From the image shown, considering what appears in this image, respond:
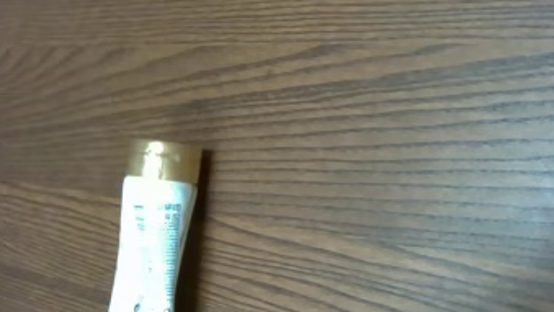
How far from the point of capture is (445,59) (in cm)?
30.4

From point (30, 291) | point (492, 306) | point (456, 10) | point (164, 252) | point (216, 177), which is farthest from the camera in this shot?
point (30, 291)

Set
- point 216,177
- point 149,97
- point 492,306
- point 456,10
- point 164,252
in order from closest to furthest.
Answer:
point 492,306, point 456,10, point 164,252, point 216,177, point 149,97

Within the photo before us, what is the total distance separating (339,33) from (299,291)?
0.166 meters

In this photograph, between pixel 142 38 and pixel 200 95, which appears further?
pixel 142 38

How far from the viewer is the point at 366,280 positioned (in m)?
0.311

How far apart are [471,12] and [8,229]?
0.416 m

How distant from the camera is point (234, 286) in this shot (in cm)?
35.6

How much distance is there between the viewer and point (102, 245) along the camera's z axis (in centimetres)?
42.1

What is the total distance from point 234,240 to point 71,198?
0.164 meters

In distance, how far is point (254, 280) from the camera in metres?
0.350

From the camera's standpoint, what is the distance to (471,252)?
28.3 cm

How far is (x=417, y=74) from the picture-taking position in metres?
0.312

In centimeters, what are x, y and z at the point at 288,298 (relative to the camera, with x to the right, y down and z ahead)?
(0.8, 9.1, 33.5)

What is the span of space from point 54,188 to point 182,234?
0.166 m

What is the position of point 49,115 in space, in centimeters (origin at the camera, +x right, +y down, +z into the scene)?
(-19.3, -3.5, 46.9)

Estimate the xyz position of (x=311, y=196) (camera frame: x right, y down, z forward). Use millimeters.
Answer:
(23, 26, 336)

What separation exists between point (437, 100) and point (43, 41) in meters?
0.357

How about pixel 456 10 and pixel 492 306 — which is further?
pixel 456 10

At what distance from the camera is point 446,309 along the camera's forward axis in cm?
28.6

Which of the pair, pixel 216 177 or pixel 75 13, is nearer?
pixel 216 177

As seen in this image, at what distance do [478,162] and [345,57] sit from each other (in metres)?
0.107

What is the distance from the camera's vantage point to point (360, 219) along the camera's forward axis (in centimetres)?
31.8
